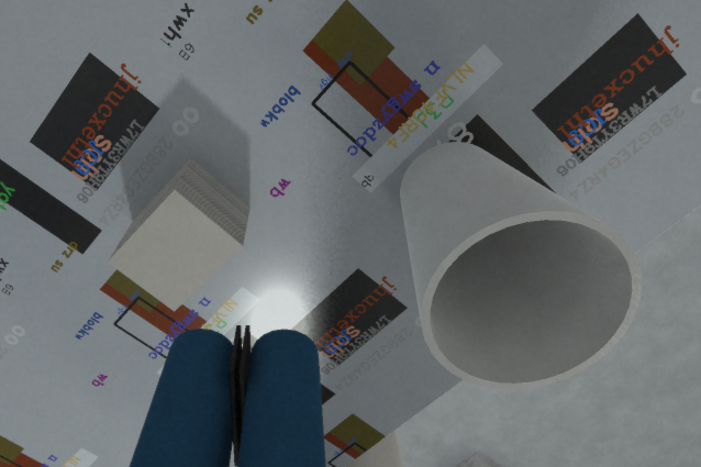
Operator: What two moves in the plane perpendicular to the gripper's axis would put the TCP in line with the spot at pixel (382, 107) (cm)? Answer in a sentence.
Robot: To aim the arm at the spot at pixel (382, 107), jog it 5.1 cm to the right and 2.1 cm up.
Operator: How far does the TCP still need to travel forward to reach the level of the cup at (514, 276) (cm)? Answer in a sentence.
Robot: The remaining forward travel before the fingers are even with the cup at (514, 276) is 11.7 cm.
Operator: If the hand keeps moving straight where it points, how far until the fingertips are level with the spot at pixel (382, 107) (cm)? Answer in a sentence.
Robot: Ignoring sideways offset, the spot at pixel (382, 107) is ahead of the fingertips along the approach axis by 16.5 cm.
Operator: Would a 20 cm advance of the TCP along its approach vector fall short of the spot at pixel (415, 237)? (yes/no)
Robot: no
Operator: In which lateral direction, left or right, does the cup at (514, 276) sit relative to the gripper? Answer in a sentence.
Robot: Aligning the TCP with the cup at (514, 276) requires a shift to the right.
Operator: Compared with the jaws, is the spot at pixel (415, 237) on the left or the right? Answer in a sentence.
Robot: Measured against the claw, the spot at pixel (415, 237) lies right.
